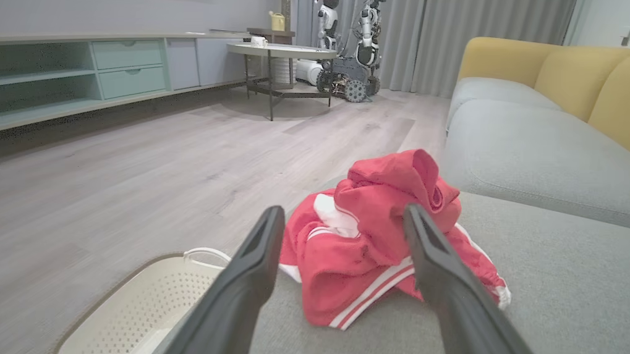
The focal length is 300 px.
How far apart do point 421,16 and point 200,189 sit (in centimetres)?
316.7

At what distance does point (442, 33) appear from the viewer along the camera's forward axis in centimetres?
322.5

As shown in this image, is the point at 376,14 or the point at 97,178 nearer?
the point at 97,178

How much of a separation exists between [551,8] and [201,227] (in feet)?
12.043

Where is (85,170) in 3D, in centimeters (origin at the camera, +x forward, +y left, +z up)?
(132.6, 96.1, 2.8)

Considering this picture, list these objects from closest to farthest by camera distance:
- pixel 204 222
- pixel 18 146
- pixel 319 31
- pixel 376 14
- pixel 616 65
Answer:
1. pixel 204 222
2. pixel 616 65
3. pixel 18 146
4. pixel 376 14
5. pixel 319 31

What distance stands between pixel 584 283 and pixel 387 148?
1.515 metres

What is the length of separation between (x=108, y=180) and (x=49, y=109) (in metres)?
0.585

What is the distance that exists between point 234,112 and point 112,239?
1481 mm

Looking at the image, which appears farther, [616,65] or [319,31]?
[319,31]

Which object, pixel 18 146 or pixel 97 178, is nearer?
pixel 97 178

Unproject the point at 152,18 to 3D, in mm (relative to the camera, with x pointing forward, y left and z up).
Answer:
(2150, 1101, 1076)

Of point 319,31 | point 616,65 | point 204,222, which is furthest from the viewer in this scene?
point 319,31

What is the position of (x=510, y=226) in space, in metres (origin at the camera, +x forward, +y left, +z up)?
(0.397, -0.275, -0.069)

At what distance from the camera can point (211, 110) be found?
7.387 ft

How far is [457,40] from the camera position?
10.446 ft

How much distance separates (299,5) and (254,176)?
3197 millimetres

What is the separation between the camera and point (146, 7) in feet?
6.875

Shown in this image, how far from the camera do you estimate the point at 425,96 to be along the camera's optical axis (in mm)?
3381

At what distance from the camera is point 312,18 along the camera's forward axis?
12.284 ft

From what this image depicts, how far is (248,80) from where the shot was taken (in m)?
2.638

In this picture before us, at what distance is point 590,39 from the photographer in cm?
215.8

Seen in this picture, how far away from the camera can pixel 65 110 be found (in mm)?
1494
